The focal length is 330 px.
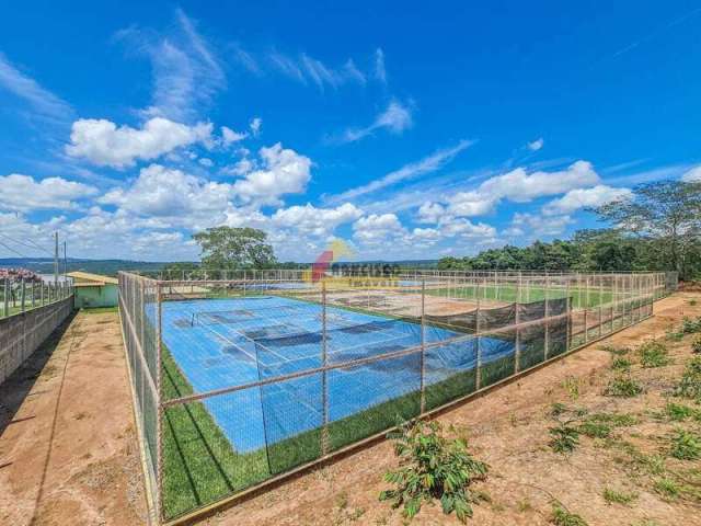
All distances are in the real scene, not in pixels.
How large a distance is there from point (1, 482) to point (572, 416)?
29.2 ft

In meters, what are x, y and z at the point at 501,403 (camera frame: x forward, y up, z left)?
(7.07, -3.00, -3.21)

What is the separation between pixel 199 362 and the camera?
1160 cm

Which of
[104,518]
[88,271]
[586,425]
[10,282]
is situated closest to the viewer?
[104,518]

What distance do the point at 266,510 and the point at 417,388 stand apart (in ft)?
11.0

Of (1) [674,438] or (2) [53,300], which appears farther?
(2) [53,300]

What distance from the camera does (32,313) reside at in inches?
444

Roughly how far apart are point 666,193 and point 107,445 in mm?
46603

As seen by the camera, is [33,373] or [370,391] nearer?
[370,391]

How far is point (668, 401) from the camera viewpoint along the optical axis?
19.6 feet

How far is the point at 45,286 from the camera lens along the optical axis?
14867 mm

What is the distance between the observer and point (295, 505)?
4070 mm

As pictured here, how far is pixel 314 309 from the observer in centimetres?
2353

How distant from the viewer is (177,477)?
489 centimetres

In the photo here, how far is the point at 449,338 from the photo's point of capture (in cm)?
734

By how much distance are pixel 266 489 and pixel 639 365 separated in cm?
998

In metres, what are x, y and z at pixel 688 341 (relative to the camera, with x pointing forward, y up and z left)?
(10.63, -2.51, -10.84)

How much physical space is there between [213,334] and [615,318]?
17809 millimetres

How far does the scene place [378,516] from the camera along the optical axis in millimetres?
3541

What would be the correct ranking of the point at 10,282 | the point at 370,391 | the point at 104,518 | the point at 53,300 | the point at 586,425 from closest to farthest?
the point at 104,518, the point at 586,425, the point at 370,391, the point at 10,282, the point at 53,300

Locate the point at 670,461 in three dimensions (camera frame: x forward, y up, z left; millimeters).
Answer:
(4055, -2432, -3920)

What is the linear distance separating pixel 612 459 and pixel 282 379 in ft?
14.4
